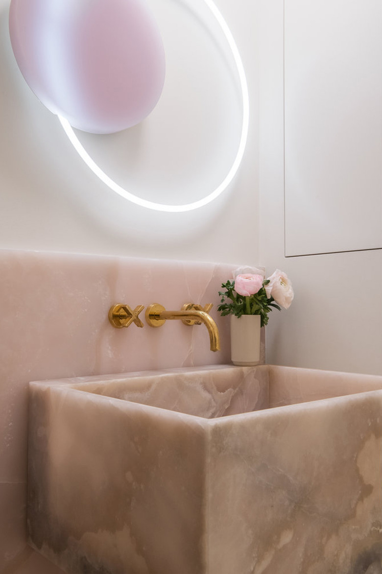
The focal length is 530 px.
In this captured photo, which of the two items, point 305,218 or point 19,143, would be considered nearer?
point 19,143

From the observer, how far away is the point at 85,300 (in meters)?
1.03

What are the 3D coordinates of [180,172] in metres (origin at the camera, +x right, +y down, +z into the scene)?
(-0.03, -0.27, 1.26)

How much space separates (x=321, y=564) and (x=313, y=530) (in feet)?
0.17

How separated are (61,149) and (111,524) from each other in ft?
2.29

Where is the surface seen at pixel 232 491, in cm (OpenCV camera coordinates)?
(5, 24, 62)

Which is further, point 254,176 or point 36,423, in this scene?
point 254,176

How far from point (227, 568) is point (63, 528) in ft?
1.09

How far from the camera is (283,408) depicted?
0.71 meters

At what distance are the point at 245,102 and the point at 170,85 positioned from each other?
242mm

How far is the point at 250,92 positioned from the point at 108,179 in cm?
57

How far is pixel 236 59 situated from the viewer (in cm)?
139

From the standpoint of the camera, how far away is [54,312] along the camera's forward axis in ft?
3.22

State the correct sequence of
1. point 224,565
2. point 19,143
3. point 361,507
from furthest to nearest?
point 19,143 > point 361,507 > point 224,565

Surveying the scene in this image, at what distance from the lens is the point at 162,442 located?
66 centimetres

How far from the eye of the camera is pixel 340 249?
1.23 meters

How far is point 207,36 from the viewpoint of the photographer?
132 cm

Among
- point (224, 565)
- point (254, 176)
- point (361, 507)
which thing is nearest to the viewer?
point (224, 565)

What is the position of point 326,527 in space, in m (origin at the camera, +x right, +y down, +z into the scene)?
(0.19, 0.34, 0.75)

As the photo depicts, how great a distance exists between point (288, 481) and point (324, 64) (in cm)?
101

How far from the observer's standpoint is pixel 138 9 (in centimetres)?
107

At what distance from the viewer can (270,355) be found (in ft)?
4.55

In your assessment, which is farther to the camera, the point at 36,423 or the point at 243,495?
the point at 36,423
